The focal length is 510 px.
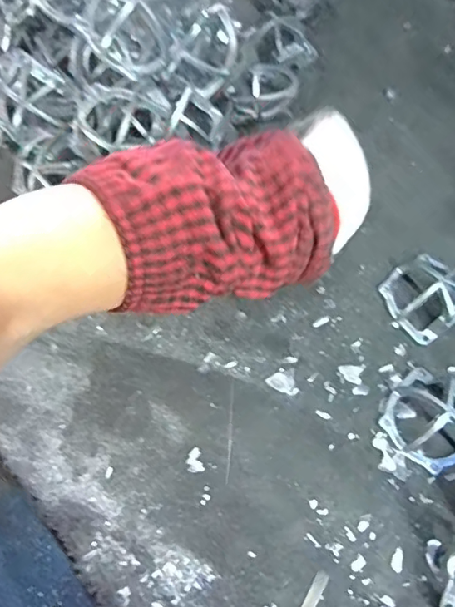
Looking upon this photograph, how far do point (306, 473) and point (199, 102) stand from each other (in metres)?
0.363

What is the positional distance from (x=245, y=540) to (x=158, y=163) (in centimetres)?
30.8

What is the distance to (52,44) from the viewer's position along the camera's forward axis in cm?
58.1

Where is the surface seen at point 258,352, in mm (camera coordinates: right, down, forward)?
(29, 48, 484)

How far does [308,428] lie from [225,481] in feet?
0.291

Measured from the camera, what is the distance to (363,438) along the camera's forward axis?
1.489ft

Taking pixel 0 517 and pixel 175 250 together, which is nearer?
pixel 175 250

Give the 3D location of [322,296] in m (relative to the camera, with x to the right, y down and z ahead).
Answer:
(0.095, -0.006, 0.517)

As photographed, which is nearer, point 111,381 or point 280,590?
point 280,590

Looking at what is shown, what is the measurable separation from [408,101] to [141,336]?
414 millimetres

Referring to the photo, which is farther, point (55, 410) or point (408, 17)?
point (408, 17)

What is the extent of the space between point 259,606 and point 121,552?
0.123 m

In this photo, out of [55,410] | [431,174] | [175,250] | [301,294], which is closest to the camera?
[175,250]

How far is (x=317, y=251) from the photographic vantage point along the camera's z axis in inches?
13.45

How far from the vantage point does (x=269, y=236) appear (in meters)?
0.323

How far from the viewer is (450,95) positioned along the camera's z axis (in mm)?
622

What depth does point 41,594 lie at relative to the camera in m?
0.453

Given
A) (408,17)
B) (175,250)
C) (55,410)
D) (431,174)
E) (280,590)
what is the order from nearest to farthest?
(175,250) < (280,590) < (55,410) < (431,174) < (408,17)

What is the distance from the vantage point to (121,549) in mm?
417

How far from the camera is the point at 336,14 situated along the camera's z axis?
65.6 cm

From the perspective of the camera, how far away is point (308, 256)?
33.8 cm

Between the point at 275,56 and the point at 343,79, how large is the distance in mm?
86

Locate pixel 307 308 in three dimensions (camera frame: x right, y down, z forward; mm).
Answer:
(79, 6, 509)
